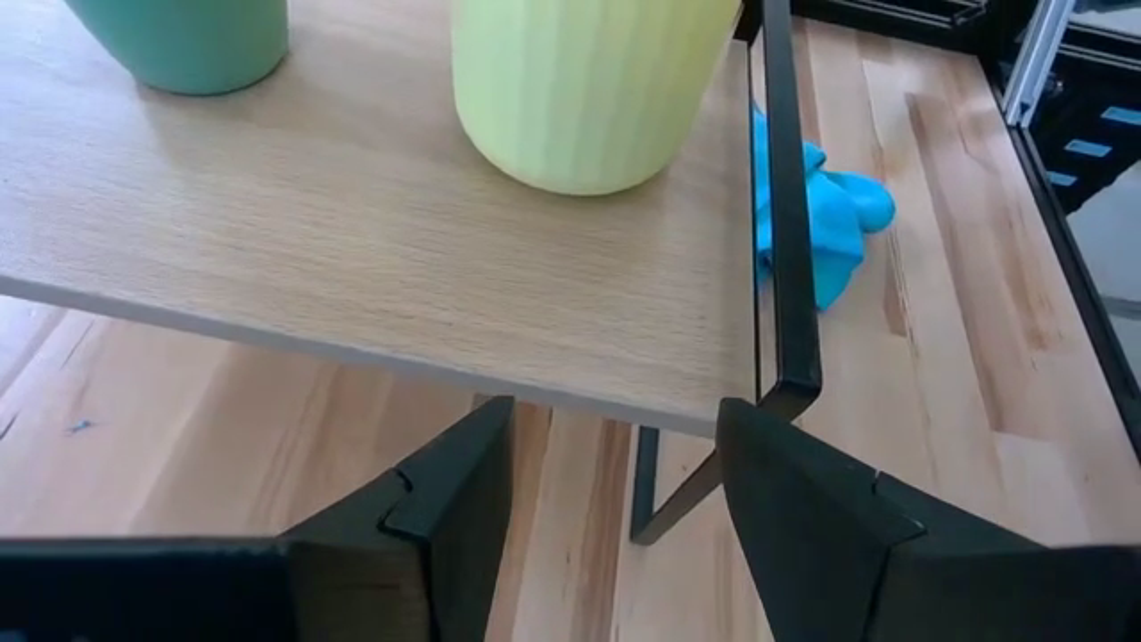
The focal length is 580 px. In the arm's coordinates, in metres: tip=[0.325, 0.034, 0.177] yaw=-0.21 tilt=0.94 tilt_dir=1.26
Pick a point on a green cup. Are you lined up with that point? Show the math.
Green cup: at (200, 47)
Spot straight below the gripper: (545, 595)
Offset right in the image: about -0.131 m
Offset up in the image: about 0.133 m
Image right, in the arm's axes = (cos(yaw), sin(yaw)) = (cos(-0.21), sin(-0.21)) = (0.978, -0.208)
Image up, in the arm's axes = (-sin(yaw), cos(yaw)) = (0.208, 0.978)
Move = offset right * image right + offset up * image up = -0.131 * (0.978, -0.208) + 0.133 * (0.208, 0.978) = (-0.100, 0.157) m
Goal = tip + move = (0.325, 0.034) + (-0.100, 0.157) = (0.225, 0.191) m
Length of the move = sqrt((-0.100)^2 + 0.157^2) = 0.186 m
Lined up (within 0.02 m)? 0.186 >= 0.02, so no
